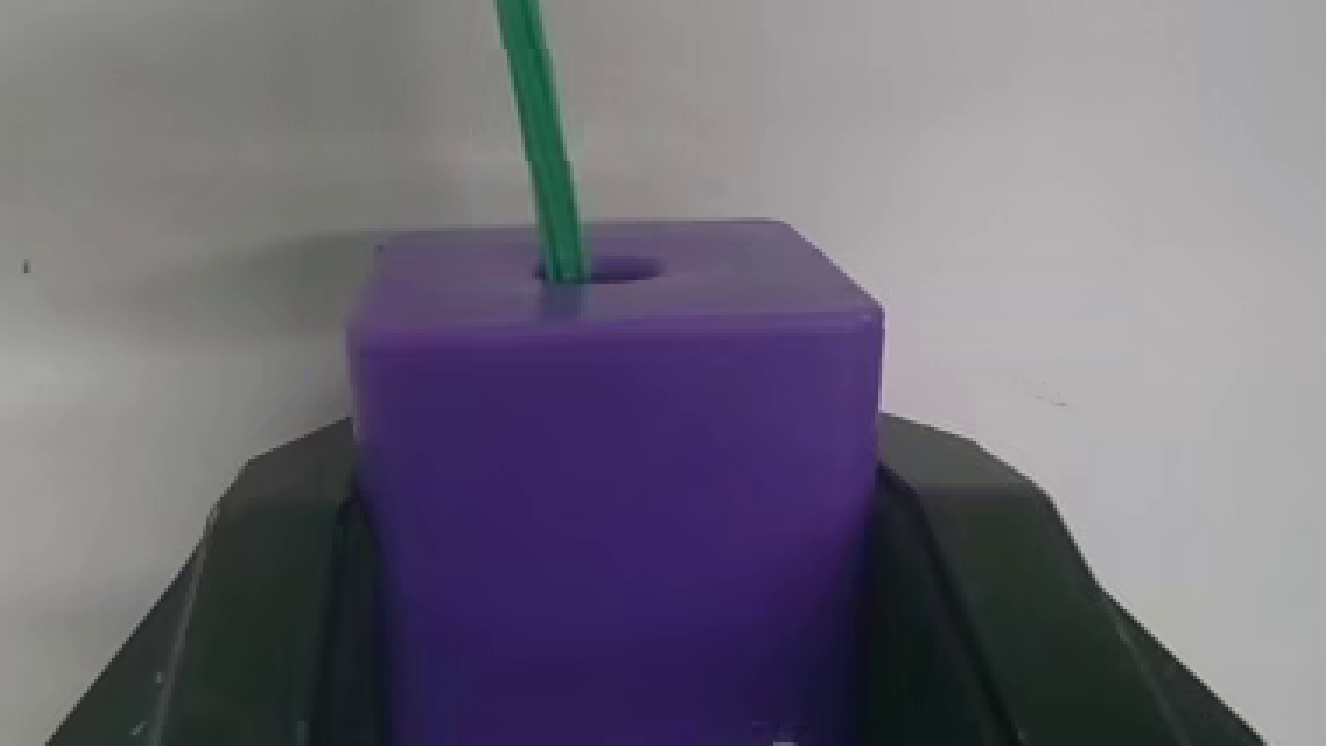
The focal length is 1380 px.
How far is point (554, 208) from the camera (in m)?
0.090
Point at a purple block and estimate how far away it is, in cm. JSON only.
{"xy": [617, 471], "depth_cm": 7.7}
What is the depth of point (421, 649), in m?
0.081
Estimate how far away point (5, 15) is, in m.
0.107
